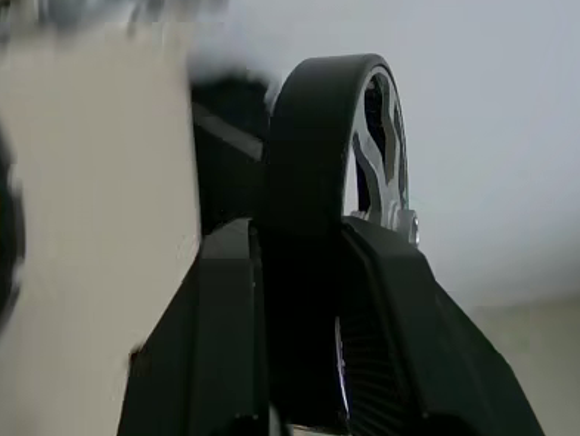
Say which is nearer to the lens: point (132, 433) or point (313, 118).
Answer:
Point (132, 433).
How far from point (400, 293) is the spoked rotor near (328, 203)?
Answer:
2.5 centimetres.
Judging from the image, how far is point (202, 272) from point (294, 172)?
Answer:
2.9 centimetres.
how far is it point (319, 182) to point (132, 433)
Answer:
5.0 centimetres.
